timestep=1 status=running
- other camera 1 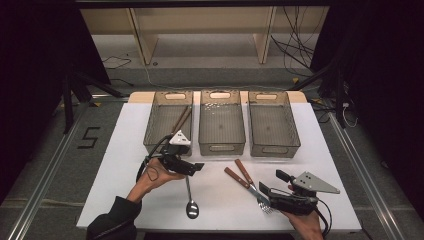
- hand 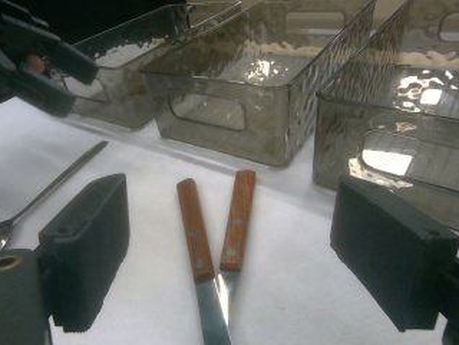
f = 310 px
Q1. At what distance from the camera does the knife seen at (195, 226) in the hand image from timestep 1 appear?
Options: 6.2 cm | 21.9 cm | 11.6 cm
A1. 21.9 cm

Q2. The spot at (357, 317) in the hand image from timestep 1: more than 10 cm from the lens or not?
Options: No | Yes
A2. Yes

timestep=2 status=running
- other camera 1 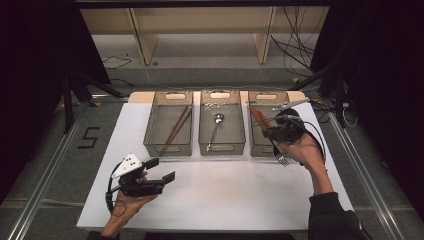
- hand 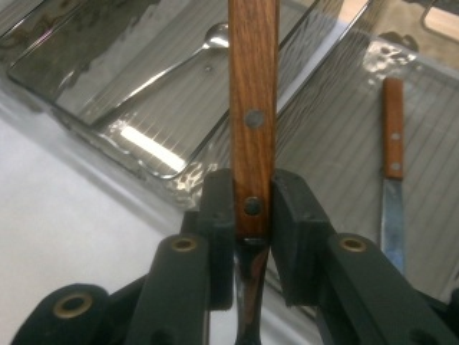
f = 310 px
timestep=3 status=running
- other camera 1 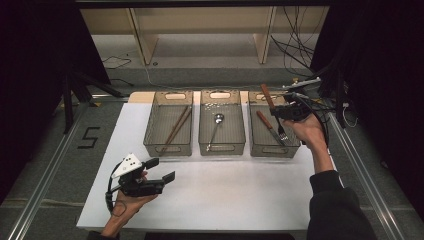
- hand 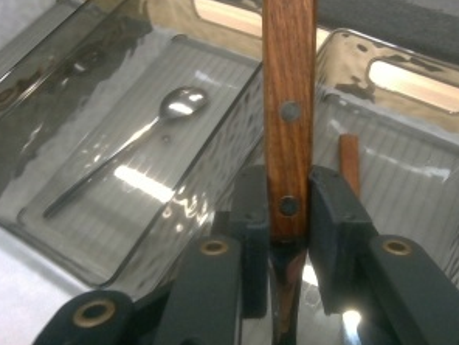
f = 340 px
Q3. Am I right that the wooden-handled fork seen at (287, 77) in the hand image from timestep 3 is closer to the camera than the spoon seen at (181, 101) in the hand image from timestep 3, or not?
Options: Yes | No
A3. Yes

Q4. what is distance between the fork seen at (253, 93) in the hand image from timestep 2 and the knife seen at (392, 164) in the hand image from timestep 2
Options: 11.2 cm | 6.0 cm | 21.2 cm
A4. 21.2 cm

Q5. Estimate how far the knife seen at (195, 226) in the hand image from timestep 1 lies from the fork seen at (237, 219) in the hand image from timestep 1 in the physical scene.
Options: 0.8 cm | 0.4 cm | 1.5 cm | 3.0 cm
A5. 3.0 cm

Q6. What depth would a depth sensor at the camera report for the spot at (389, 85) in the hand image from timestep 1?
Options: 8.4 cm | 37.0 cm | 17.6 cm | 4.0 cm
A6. 37.0 cm

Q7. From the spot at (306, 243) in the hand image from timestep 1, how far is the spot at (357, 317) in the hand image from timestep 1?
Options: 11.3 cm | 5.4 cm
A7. 5.4 cm

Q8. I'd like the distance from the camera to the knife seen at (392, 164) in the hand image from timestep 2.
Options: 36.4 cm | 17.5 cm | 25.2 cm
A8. 25.2 cm

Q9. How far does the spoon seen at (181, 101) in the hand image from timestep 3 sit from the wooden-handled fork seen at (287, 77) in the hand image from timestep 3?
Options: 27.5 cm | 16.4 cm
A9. 27.5 cm

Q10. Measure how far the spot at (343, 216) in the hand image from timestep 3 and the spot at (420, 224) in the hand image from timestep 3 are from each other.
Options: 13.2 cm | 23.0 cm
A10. 23.0 cm

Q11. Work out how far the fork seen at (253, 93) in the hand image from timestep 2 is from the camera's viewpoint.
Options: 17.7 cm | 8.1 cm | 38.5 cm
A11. 8.1 cm

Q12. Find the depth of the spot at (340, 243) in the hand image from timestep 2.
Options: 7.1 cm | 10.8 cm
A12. 7.1 cm

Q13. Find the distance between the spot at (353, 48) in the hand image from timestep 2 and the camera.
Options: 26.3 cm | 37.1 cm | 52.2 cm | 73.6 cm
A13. 26.3 cm

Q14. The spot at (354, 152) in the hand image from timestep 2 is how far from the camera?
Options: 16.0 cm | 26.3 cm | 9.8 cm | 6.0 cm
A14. 26.3 cm

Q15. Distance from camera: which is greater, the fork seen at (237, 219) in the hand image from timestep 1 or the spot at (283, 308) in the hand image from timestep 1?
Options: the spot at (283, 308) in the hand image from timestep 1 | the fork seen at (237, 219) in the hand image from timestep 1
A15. the fork seen at (237, 219) in the hand image from timestep 1

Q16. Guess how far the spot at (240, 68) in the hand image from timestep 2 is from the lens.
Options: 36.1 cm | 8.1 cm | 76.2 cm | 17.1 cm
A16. 8.1 cm

